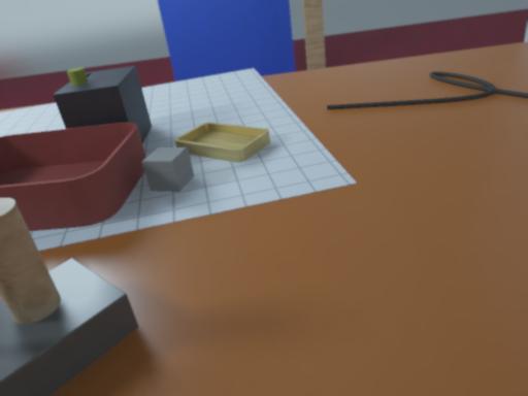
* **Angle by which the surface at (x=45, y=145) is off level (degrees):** 90 degrees
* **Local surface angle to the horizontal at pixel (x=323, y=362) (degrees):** 0 degrees
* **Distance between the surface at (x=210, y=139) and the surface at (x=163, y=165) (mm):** 95 mm
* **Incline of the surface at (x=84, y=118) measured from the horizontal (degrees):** 90 degrees
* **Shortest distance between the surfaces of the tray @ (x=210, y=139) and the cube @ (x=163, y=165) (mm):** 32 mm
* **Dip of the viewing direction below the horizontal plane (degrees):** 29 degrees
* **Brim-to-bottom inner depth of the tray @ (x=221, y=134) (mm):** 8 mm
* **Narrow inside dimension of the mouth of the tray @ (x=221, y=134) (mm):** 42 mm
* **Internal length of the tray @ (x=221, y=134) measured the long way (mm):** 71 mm
